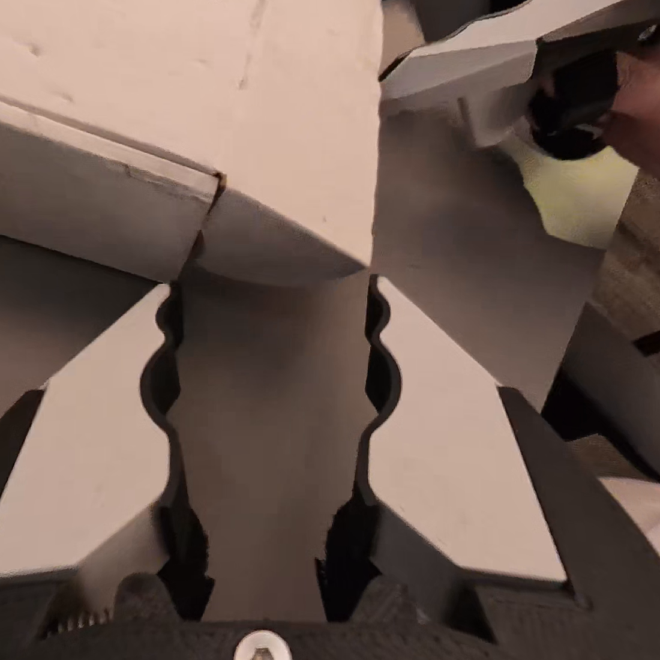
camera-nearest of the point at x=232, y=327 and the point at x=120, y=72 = point at x=120, y=72
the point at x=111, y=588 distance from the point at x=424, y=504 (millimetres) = 46
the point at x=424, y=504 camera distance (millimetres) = 72
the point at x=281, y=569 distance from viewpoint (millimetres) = 146
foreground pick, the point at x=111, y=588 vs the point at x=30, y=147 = point at x=111, y=588
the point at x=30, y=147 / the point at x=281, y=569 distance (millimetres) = 133
